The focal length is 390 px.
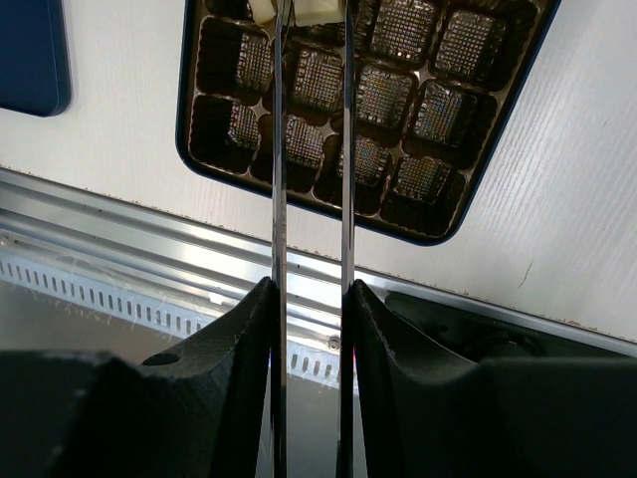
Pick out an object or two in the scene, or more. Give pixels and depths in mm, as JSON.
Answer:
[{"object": "tray box", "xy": [438, 237], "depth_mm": 233}]

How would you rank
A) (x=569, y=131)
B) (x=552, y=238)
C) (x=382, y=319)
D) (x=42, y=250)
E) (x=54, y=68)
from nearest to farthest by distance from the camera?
(x=382, y=319)
(x=569, y=131)
(x=552, y=238)
(x=54, y=68)
(x=42, y=250)

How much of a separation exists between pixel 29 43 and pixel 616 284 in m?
0.47

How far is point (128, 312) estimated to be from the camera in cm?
39.4

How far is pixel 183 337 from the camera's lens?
1.277ft

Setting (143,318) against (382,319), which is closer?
(382,319)

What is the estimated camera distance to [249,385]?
3.28 inches

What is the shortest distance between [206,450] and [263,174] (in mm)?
204

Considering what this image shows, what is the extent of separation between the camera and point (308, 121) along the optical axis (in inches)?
9.25

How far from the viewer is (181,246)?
0.35 meters

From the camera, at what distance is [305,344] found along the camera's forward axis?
1.164 feet

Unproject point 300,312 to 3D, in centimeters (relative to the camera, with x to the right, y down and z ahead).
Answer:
(-1.8, 6.5, 34.4)

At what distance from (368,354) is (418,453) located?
36 mm

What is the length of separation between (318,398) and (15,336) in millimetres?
369

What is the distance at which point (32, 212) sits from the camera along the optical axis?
0.37 meters

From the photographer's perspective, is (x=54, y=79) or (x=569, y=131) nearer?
(x=569, y=131)

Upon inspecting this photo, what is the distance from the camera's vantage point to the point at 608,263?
0.878 feet

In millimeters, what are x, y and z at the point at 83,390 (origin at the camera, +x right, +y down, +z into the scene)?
(-20, 13, 32)
